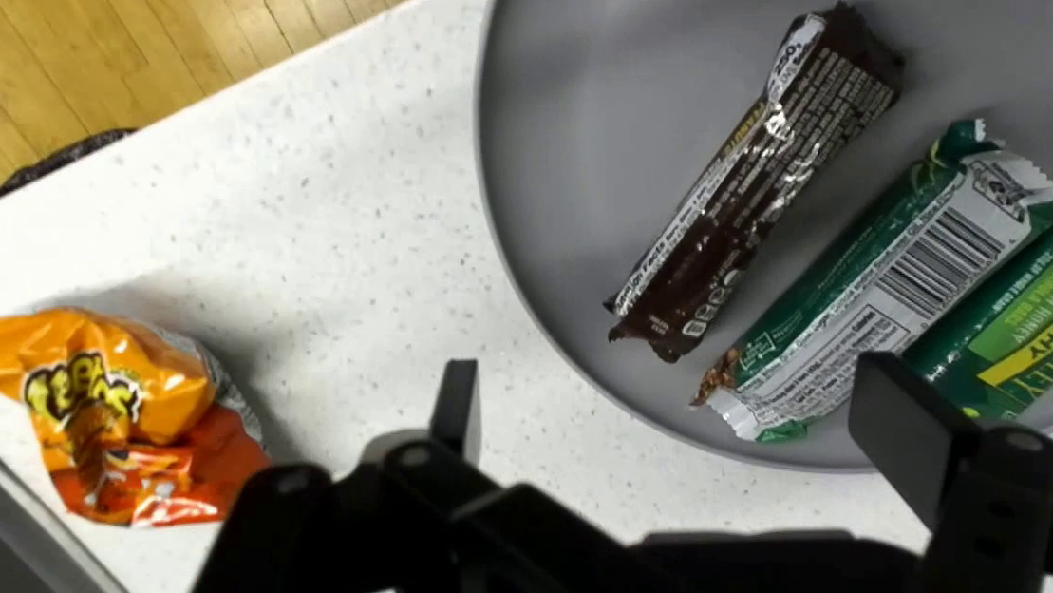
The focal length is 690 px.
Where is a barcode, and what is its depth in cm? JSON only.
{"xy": [946, 261], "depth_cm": 21.5}
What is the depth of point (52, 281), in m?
0.293
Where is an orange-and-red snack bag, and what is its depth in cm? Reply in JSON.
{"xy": [126, 417], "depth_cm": 26.4}
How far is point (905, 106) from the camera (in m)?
0.222
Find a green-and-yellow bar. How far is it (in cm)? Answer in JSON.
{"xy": [1043, 323], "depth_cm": 22.8}
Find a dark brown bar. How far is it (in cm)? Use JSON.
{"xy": [767, 180], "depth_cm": 20.8}
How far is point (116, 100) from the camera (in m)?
1.176
